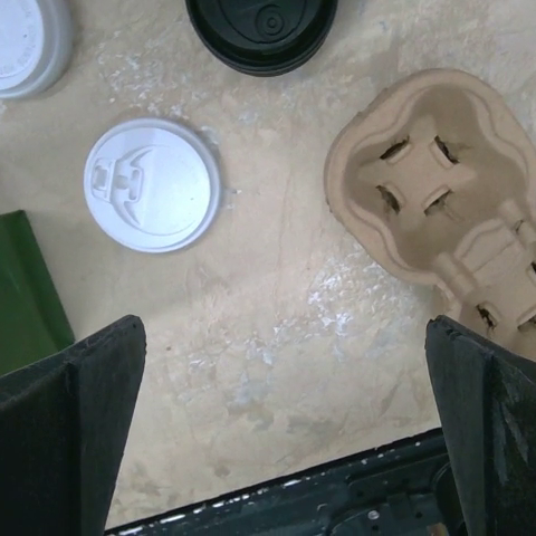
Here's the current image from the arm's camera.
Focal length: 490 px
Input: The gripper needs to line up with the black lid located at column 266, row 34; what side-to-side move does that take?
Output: 0.012 m to the left, roughly.
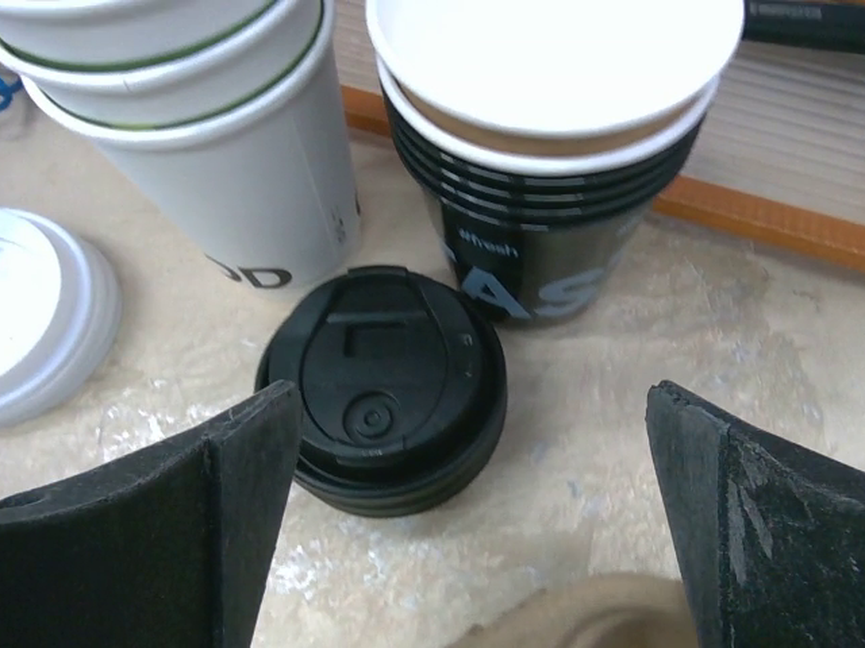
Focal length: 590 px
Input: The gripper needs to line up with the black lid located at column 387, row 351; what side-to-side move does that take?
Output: 0.030 m to the left, roughly.
